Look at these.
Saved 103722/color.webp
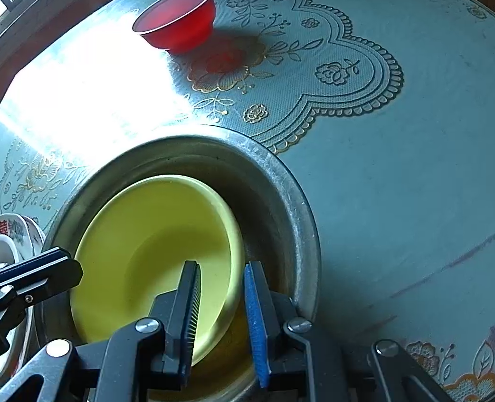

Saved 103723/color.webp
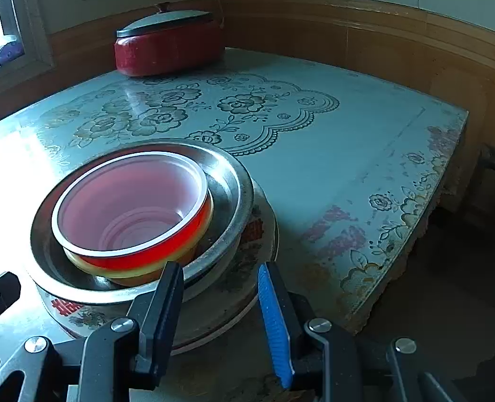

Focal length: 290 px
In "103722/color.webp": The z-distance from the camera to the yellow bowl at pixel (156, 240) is 18.1 centimetres.
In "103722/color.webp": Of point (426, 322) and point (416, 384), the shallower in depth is point (416, 384).
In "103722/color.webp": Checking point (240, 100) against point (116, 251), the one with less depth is point (116, 251).
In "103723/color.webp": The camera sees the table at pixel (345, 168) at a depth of 34.3 centimetres.
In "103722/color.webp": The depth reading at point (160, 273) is 17.6 centimetres.
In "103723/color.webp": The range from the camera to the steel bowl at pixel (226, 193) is 21.7 centimetres.
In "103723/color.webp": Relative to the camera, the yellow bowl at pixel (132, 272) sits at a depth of 15.4 centimetres.
